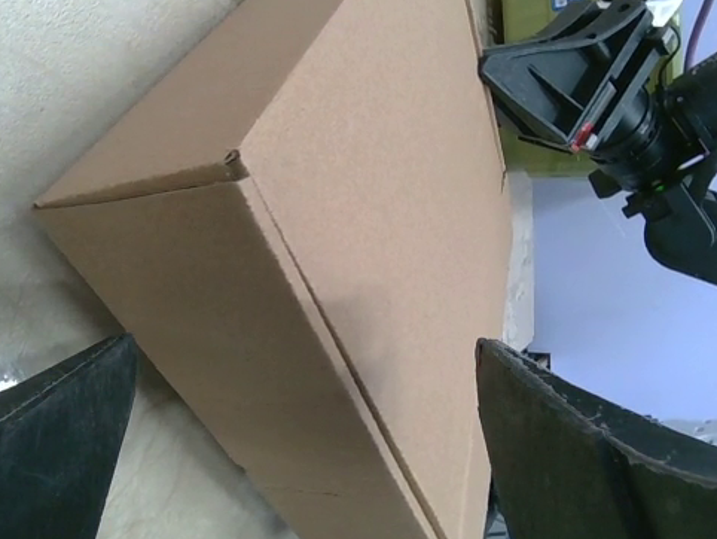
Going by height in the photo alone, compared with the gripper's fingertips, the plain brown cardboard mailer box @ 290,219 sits higher.
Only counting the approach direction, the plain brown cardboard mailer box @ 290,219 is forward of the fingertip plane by 1.2 centimeters.
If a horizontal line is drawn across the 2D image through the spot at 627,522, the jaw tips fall above it.
